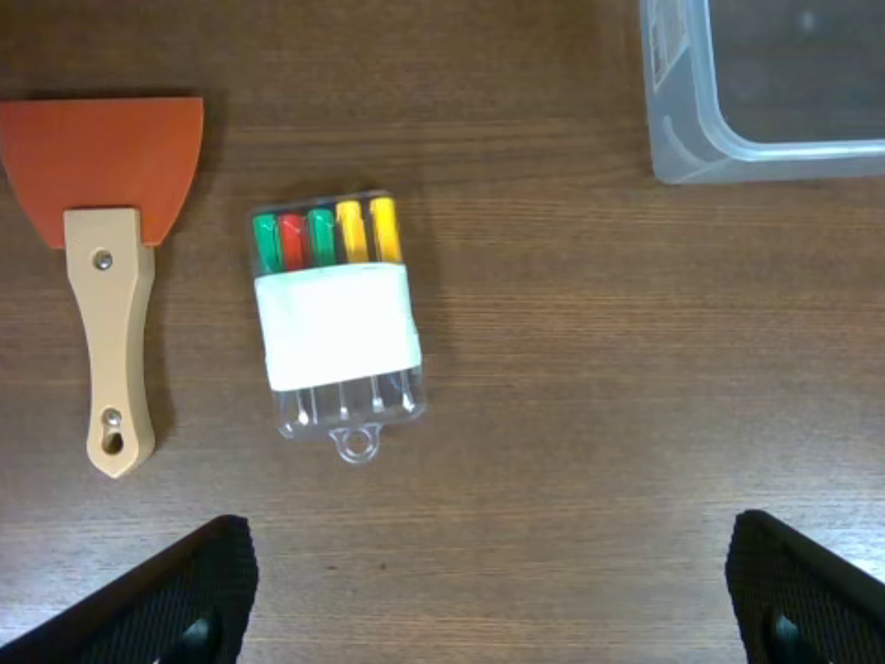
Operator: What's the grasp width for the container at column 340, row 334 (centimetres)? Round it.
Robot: Around 7 cm, I'd say.
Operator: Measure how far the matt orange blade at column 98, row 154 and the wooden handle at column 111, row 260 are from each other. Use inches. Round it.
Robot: Roughly 2 in.
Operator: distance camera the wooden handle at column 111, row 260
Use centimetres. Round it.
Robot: About 28 cm from the camera.
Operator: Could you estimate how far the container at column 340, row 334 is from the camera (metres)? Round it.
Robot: That's 0.28 m.
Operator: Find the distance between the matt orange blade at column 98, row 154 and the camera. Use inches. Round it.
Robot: Maybe 11 in.
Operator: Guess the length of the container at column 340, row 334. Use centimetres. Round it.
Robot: Approximately 13 cm.
